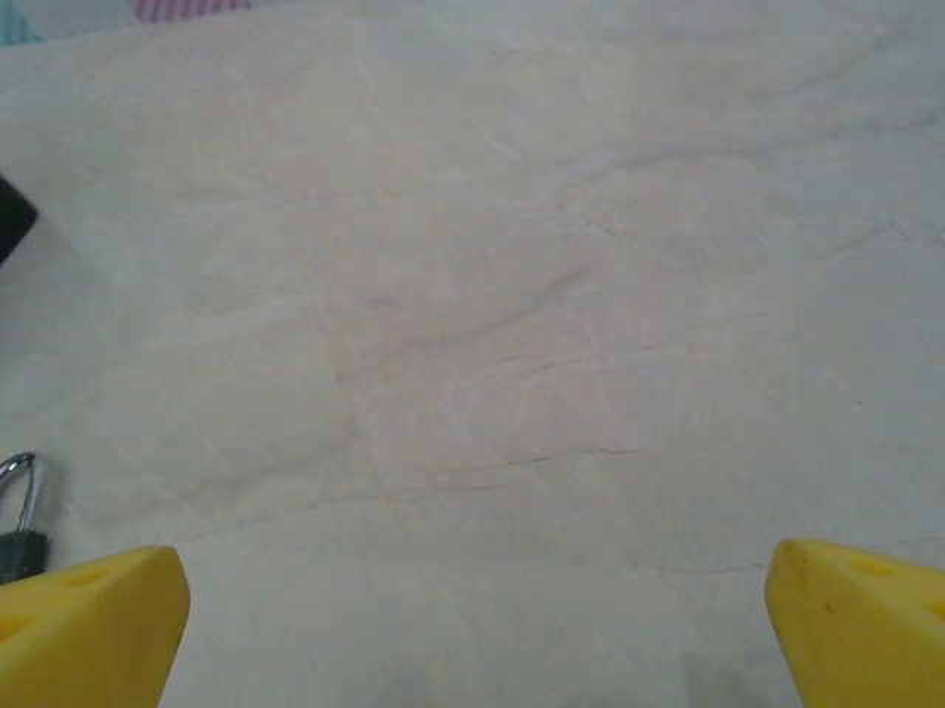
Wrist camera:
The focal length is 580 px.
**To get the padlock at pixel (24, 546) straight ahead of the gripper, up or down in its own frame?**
down

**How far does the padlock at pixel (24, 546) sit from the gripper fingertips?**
155mm

